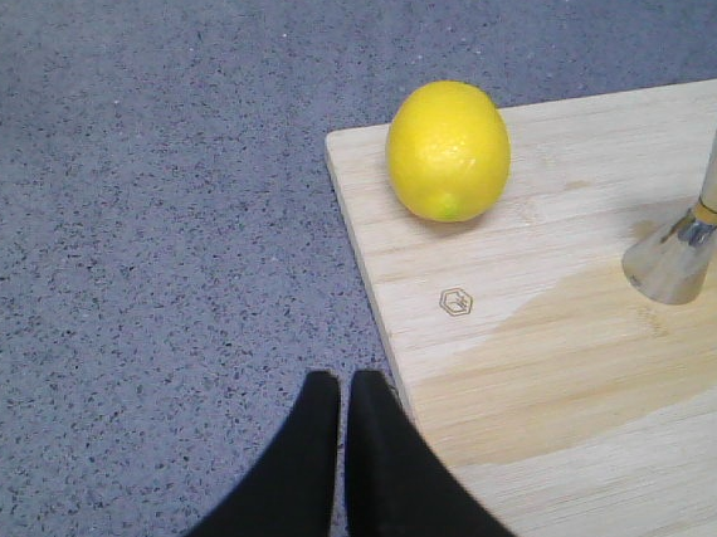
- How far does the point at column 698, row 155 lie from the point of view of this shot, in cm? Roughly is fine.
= 40
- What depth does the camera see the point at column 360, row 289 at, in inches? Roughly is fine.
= 13
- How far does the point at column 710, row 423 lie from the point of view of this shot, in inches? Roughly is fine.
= 11
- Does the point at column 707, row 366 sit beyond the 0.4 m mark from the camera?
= Nope.
